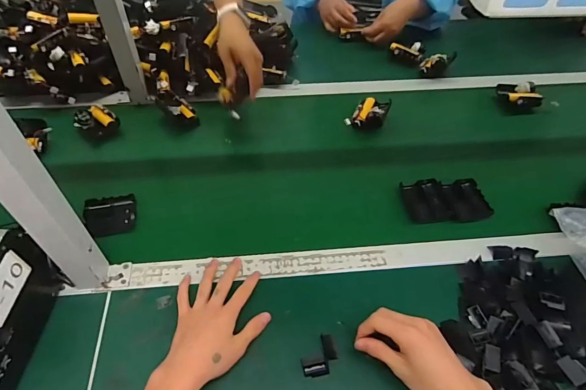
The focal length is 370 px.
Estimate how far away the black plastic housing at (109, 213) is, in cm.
62.1
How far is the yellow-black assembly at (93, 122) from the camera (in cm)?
76.1
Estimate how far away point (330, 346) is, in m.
0.489
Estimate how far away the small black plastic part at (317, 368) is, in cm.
48.0
